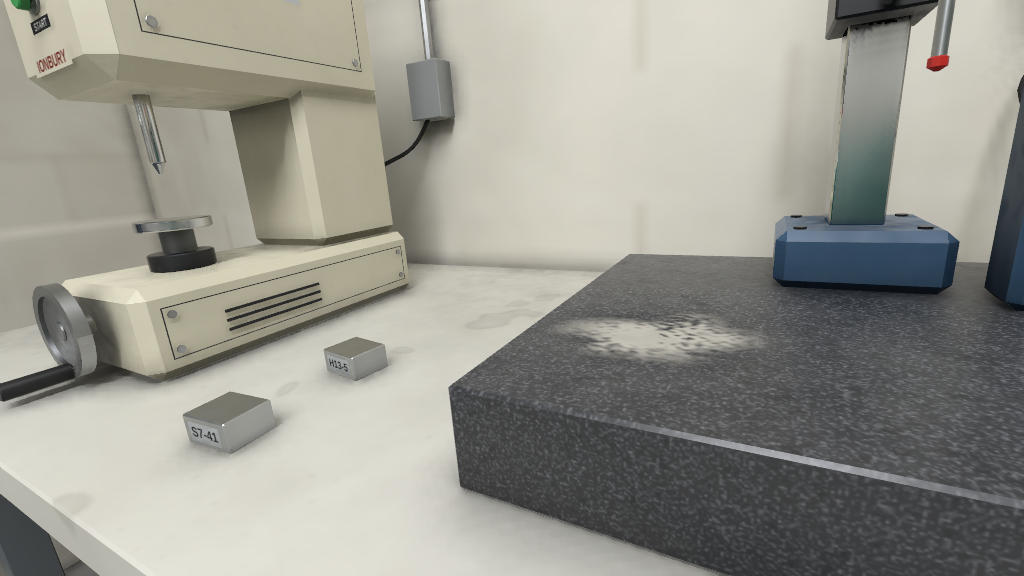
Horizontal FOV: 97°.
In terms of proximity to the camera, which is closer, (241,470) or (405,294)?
(241,470)

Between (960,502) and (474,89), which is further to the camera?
(474,89)

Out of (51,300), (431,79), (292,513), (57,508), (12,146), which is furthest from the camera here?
(12,146)

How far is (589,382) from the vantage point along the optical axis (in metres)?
0.26

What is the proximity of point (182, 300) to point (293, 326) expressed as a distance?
138 mm

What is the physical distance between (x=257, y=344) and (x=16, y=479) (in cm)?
24.8

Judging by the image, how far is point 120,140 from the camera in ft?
4.68

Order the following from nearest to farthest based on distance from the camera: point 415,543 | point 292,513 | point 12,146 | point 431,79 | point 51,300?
point 415,543, point 292,513, point 51,300, point 431,79, point 12,146

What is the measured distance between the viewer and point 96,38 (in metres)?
0.42

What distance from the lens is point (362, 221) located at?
0.71 m

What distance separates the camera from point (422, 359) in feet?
1.60

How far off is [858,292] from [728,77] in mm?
409

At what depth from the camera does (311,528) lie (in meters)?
0.26

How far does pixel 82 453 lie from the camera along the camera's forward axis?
13.99 inches

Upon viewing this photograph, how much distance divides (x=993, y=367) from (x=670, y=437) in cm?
18.7

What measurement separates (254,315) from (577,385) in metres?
0.46

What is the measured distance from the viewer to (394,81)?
926mm

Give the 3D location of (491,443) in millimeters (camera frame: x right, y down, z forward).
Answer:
(-12, 89, 261)

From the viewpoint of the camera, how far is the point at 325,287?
63.7 cm

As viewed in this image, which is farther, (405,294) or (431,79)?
(431,79)

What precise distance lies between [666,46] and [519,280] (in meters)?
0.42

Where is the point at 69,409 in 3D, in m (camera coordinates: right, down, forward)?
(-0.418, 0.115, 0.432)

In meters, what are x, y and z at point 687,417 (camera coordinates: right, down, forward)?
(0.083, 0.061, 0.216)
